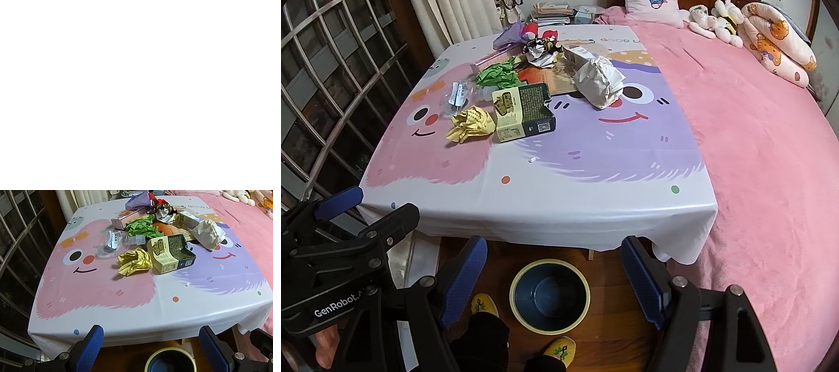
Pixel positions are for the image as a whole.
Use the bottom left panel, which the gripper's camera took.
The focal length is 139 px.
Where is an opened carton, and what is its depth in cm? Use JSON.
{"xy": [172, 253], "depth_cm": 31.4}
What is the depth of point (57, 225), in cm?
80.7
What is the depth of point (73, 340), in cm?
24.4
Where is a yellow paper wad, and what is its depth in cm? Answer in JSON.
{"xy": [134, 262], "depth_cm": 29.0}
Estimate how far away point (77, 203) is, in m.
0.697
